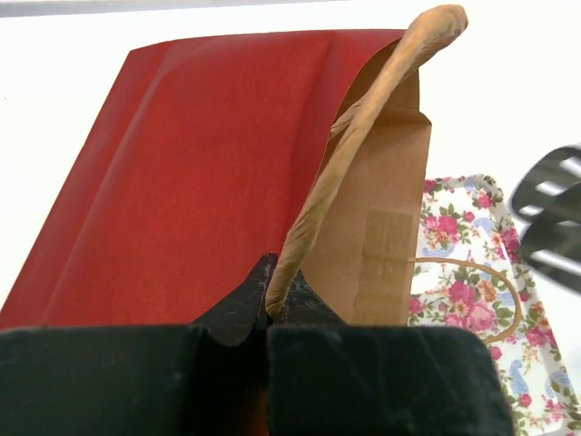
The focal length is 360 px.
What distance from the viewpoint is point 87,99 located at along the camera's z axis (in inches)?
16.44

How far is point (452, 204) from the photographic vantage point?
422 millimetres

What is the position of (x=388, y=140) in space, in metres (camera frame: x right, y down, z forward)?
(0.080, -0.069, 0.297)

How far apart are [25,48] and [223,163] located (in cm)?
42.4

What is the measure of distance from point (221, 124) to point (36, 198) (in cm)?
29.9

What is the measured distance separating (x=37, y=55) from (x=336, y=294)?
45.4 centimetres

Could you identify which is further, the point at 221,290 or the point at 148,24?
the point at 148,24

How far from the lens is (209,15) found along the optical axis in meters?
0.477

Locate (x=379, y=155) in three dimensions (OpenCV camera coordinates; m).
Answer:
(0.074, -0.058, 0.303)

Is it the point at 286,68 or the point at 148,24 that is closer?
the point at 286,68

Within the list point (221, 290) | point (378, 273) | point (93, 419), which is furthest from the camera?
point (378, 273)

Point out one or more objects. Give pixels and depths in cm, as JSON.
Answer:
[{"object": "paper bag", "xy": [200, 163], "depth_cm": 18.6}]

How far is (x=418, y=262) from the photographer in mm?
393

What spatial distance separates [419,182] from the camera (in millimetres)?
301

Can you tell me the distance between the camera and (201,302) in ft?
0.522

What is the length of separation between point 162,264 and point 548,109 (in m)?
0.551

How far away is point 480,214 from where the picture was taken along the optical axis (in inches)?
16.62

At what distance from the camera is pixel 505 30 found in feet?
1.724
